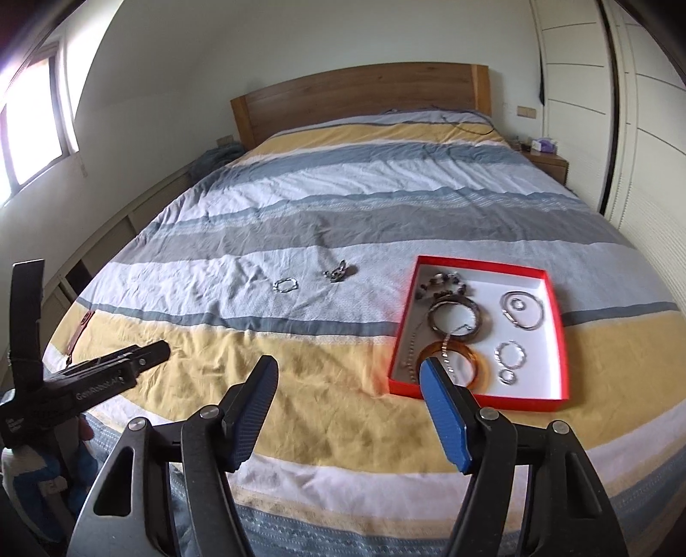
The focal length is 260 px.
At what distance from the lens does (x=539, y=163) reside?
121.9 centimetres

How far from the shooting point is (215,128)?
1675 mm

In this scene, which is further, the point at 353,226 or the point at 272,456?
the point at 353,226

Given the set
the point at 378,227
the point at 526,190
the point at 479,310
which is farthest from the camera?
the point at 526,190

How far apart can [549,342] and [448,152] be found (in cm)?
96.9

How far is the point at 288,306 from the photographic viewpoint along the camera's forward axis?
40.1 cm

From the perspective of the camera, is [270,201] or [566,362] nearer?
[566,362]

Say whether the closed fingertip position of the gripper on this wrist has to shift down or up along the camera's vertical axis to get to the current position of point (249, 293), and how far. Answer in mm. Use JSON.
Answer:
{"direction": "up", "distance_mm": 34}

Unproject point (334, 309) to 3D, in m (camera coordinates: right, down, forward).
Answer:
(-0.022, 0.025, 0.387)

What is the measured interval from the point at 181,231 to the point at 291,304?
2.094ft

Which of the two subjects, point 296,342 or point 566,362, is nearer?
point 566,362

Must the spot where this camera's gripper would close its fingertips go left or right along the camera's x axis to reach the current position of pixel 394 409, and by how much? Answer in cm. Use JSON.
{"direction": "right", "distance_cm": 4.6}

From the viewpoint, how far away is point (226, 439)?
0.07 m

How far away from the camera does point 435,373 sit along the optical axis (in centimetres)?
10.5

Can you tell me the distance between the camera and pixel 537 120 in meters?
1.29

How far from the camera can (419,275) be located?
39.1 centimetres

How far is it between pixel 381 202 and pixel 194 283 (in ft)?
1.55

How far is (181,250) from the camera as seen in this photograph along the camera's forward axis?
640 millimetres

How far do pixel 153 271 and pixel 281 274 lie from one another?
1.414 ft

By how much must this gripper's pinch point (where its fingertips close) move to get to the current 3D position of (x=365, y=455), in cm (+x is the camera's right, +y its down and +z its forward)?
(1.5, 12.9, 10.1)

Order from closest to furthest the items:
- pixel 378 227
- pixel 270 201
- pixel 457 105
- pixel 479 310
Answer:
pixel 479 310 → pixel 378 227 → pixel 270 201 → pixel 457 105

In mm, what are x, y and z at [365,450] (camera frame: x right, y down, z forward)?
(16, 160, 234)

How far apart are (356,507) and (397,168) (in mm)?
901

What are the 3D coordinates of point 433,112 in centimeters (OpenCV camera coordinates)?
(51.6, -110.3, 128.5)

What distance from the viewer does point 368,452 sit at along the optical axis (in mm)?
232

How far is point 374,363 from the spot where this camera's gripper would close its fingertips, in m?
0.19

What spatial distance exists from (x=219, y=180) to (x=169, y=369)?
4.030 ft
